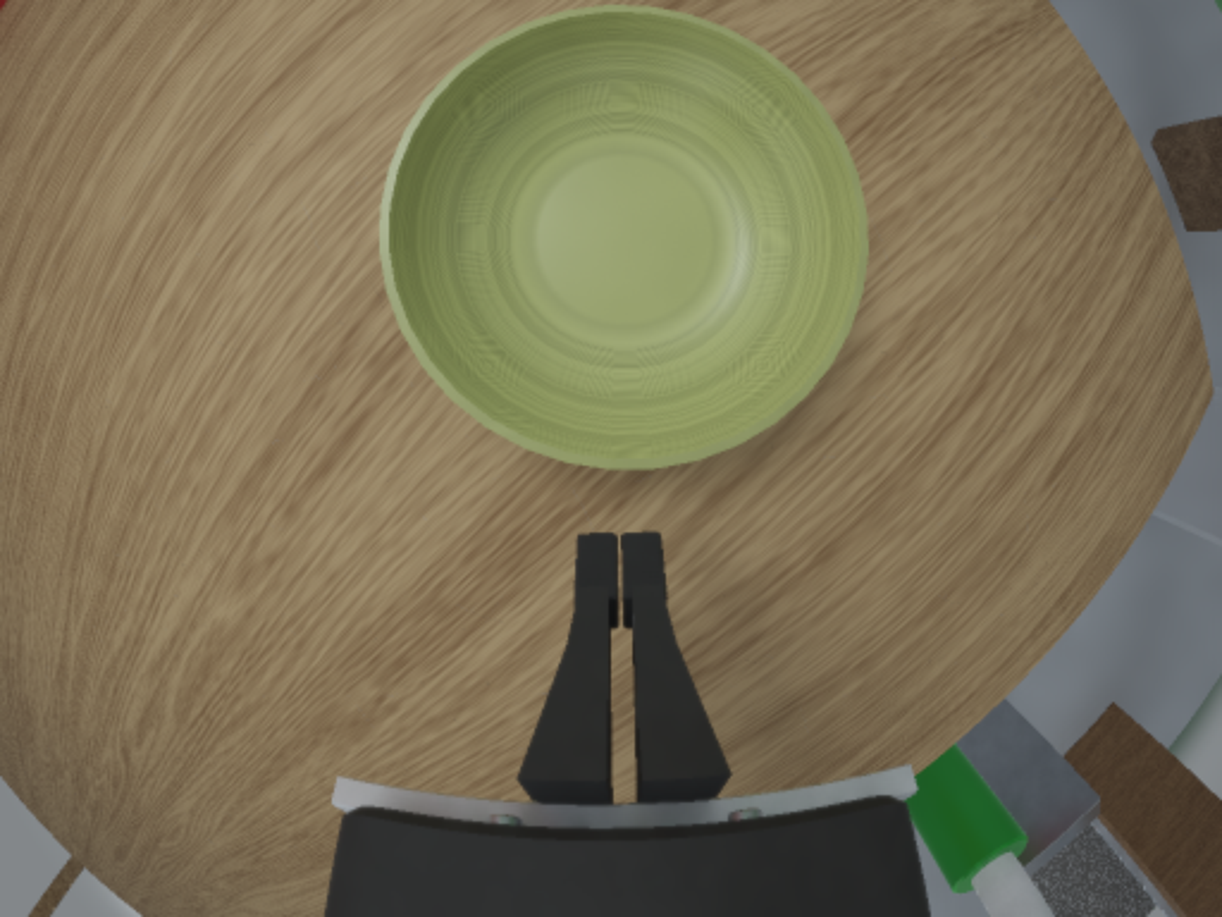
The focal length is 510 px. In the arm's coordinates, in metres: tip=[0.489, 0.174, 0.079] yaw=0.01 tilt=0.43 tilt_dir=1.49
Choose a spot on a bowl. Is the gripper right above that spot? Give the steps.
Bowl: pixel (624, 237)
Going straight down, the gripper lands at: (610, 473)
Error right in the picture: about 0.007 m
Error up in the picture: about 0.083 m
Picture right, in the arm's axes = (cos(yaw), sin(yaw)) = (cos(0.01), sin(0.01)) = (1.000, 0.010)
Picture up, in the arm's axes = (-sin(yaw), cos(yaw)) = (-0.010, 1.000)
Move = error right * picture right + error up * picture up = 0.007 * (1.000, 0.010) + 0.083 * (-0.010, 1.000) = (0.006, 0.083) m
New position = tip + move = (0.489, 0.174) + (0.006, 0.083) = (0.495, 0.257) m
Distance to move = sqrt(0.006^2 + 0.083^2) = 0.083 m
Lined up (within 0.02 m)? 0.083 >= 0.02, so no
